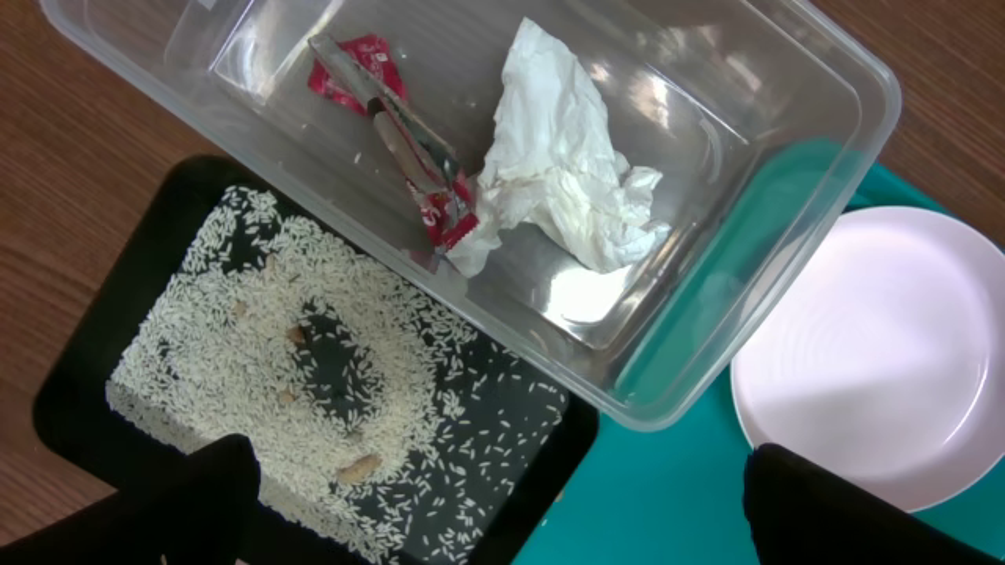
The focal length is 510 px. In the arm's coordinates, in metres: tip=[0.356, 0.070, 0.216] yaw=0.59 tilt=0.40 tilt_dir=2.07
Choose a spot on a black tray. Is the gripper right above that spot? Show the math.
Black tray: at (85, 432)
Where the gripper would land: (488, 319)
Gap right in the picture ≈ -0.236 m
Gap up in the picture ≈ -0.067 m
Picture right, in the arm's axes = (cos(yaw), sin(yaw)) = (cos(0.59), sin(0.59)) = (0.831, 0.556)
Picture up, in the arm's axes = (-sin(yaw), cos(yaw)) = (-0.556, 0.831)
Move = gap right · picture right + gap up · picture up = -0.236 · (0.831, 0.556) + (-0.067) · (-0.556, 0.831) = (-0.159, -0.187) m
Goal = tip + move = (0.356, 0.070) + (-0.159, -0.187) = (0.197, -0.117) m
Length of the move = √((-0.159)² + (-0.187)²) = 0.245 m
Lined up (within 0.02 m)? 0.245 ≥ 0.02, so no
